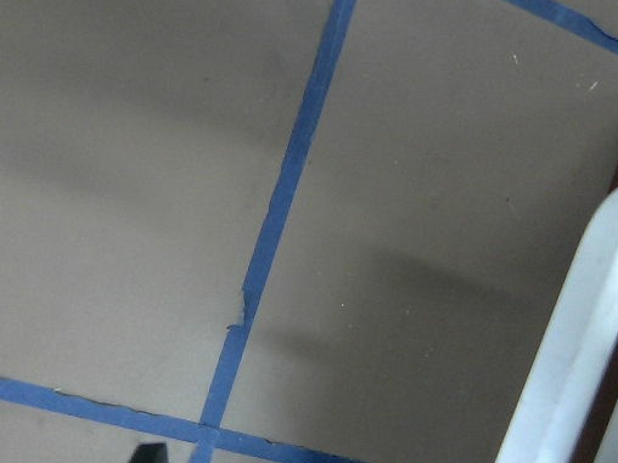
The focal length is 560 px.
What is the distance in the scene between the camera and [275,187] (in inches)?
10.23

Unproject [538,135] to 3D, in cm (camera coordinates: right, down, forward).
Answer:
(11.5, -4.8, 28.5)

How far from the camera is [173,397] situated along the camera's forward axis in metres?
0.26

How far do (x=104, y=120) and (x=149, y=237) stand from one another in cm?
5.4

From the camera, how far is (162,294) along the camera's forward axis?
254 millimetres

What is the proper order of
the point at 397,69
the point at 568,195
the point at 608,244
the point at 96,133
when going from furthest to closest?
the point at 568,195 > the point at 397,69 > the point at 96,133 > the point at 608,244

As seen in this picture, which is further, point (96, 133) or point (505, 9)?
point (505, 9)

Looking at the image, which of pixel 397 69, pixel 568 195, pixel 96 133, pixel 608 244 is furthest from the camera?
pixel 568 195

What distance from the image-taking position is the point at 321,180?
264 mm

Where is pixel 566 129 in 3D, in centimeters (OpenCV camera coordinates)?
(13.0, -5.2, 28.8)

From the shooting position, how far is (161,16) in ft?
0.79

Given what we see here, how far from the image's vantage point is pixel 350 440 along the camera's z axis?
282 mm

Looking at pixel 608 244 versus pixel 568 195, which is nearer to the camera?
pixel 608 244

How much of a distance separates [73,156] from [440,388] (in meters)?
0.21

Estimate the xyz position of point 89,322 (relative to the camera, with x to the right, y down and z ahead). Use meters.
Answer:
(-0.098, 0.041, 0.248)

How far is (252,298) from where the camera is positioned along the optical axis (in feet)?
0.86

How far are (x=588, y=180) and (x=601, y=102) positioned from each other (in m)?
0.04

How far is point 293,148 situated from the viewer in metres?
0.26

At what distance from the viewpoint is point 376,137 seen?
267 millimetres

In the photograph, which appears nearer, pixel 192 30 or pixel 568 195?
pixel 192 30

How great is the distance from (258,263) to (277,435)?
8.6cm

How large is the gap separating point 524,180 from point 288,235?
124 millimetres
